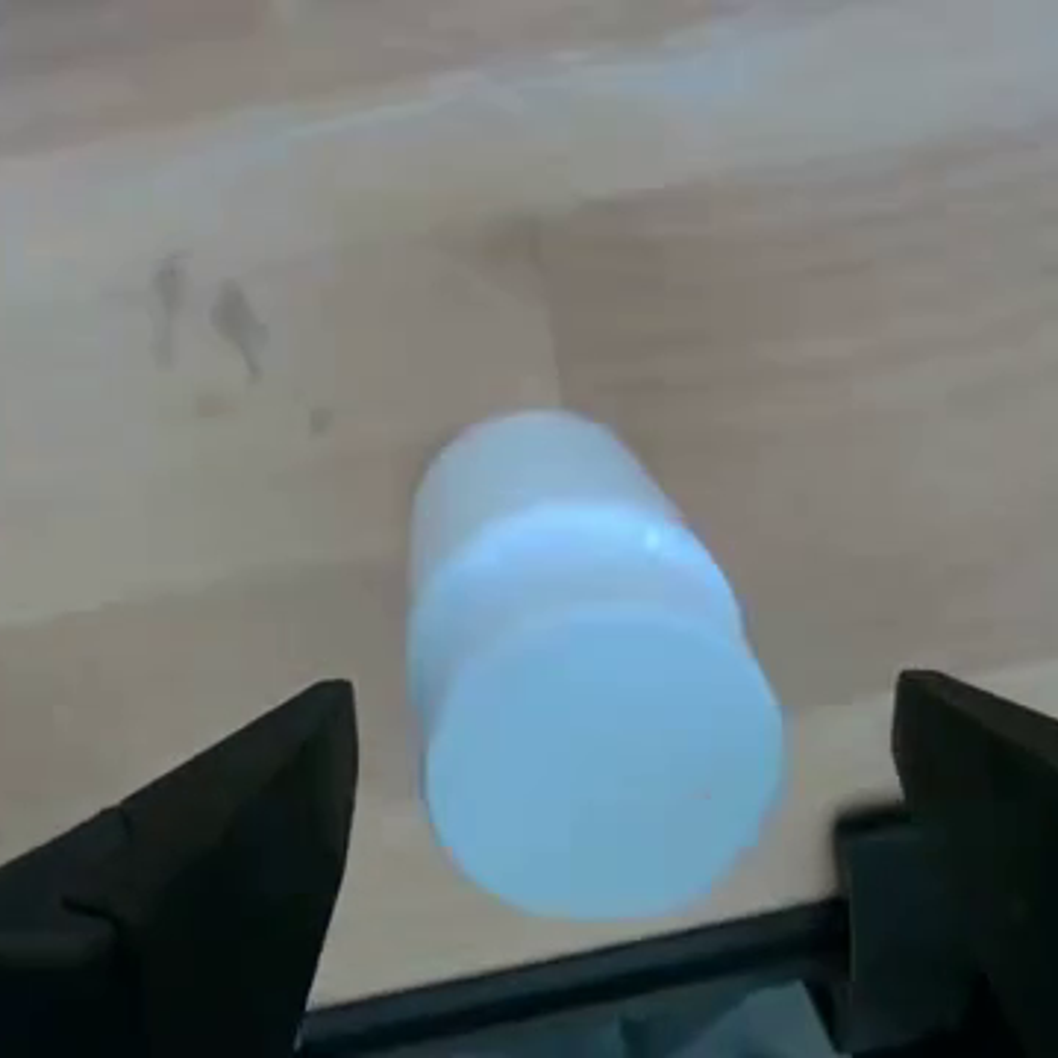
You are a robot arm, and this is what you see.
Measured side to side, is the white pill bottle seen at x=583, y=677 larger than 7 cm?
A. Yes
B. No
B.
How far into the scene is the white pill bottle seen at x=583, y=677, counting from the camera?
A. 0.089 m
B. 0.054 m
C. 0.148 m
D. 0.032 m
A.
